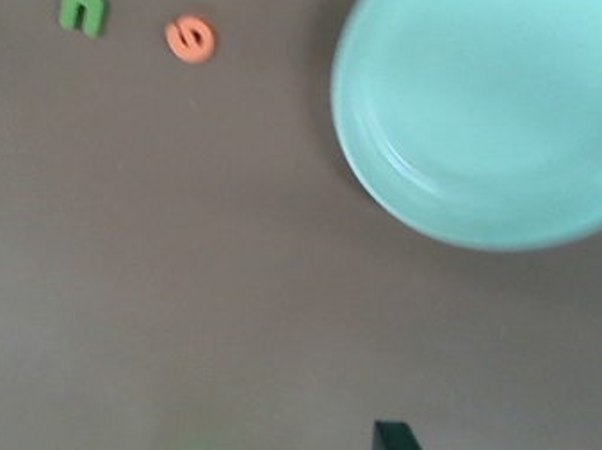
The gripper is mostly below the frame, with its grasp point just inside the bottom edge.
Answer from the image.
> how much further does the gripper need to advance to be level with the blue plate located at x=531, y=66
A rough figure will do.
I'd say 23 cm.
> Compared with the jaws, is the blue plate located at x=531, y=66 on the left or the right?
Easy: right.
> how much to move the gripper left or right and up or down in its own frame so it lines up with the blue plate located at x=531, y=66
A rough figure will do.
The gripper should go 18 cm right and 10 cm up.
